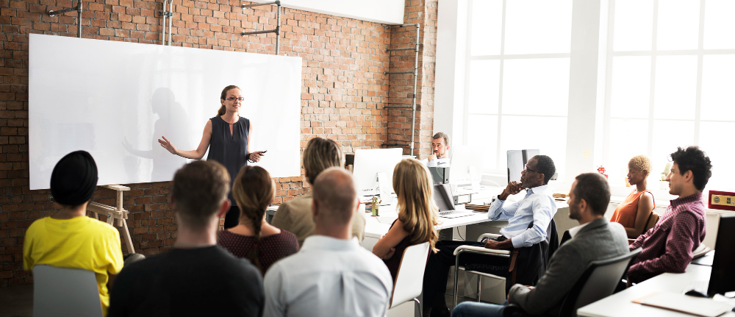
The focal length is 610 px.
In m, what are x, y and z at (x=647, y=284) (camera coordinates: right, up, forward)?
(1.32, -0.59, 2.86)

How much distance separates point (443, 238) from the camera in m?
5.25

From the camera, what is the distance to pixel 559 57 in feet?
24.9

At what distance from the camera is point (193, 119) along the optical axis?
572 cm

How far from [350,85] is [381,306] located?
6028 mm

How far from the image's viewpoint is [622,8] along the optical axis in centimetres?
717

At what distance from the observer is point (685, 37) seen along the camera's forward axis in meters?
6.80

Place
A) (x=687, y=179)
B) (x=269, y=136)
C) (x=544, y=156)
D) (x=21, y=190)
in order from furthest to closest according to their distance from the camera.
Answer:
(x=269, y=136)
(x=21, y=190)
(x=544, y=156)
(x=687, y=179)

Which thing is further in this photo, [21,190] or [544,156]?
[21,190]

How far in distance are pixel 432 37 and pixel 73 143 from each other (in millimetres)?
4835

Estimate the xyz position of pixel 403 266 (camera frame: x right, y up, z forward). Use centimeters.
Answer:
(19, -57, 322)

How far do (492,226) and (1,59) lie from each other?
424 cm

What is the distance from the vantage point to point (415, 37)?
8.07 m

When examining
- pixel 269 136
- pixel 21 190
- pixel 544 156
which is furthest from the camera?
pixel 269 136

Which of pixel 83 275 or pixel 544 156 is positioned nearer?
pixel 83 275

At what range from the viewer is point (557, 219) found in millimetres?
6316

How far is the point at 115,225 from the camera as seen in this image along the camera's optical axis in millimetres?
5430

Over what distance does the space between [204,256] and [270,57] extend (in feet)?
16.1

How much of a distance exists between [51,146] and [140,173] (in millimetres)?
798

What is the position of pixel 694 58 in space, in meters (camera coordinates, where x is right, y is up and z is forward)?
(3.61, 1.11, 6.75)

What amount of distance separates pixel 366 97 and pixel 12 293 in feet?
15.3

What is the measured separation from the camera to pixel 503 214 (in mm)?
4777
